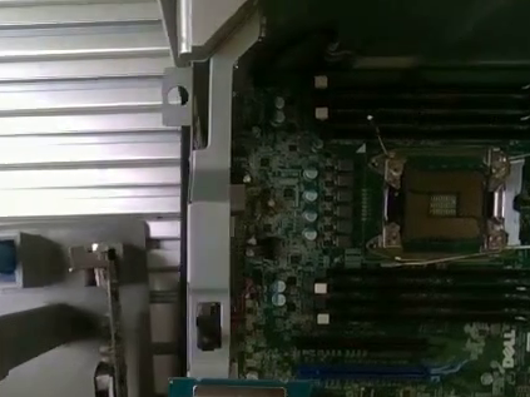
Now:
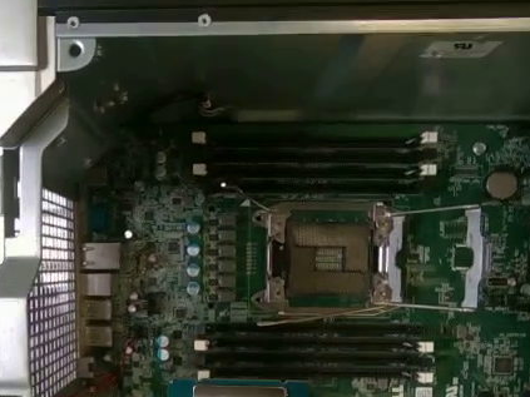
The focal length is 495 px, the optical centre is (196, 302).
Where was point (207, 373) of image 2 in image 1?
[326, 317]
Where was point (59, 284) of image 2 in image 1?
hidden
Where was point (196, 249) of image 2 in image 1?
[314, 195]
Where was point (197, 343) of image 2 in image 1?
[317, 286]
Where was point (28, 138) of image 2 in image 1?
[218, 50]
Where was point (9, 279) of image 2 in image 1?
[204, 188]
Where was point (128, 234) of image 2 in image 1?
[247, 179]
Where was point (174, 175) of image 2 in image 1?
[290, 122]
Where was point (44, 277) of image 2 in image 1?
hidden
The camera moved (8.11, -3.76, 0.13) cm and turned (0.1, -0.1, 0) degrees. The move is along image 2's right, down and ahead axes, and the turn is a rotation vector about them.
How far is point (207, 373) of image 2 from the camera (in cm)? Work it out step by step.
Match in image 1: (326, 317)
Lens distortion: small
Corrected for the turn = (326, 317) rotated by (-0.1, 0.1, 0) degrees = (327, 318)
Parallax in x = 327 - 207 = 120 px
Pixels from centre = 327 - 196 = 131 px
Depth = (focal length * move right - pixels from centre * move ahead) / parallax = (495 * 8.11 - 131 * 0.13) / 120 = (4014.45 - 17.03) / 120 = 3997.42 / 120 = 33.3 cm
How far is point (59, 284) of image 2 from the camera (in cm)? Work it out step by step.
Match in image 1: hidden, so can't triangulate
Depth: about 27.2 cm
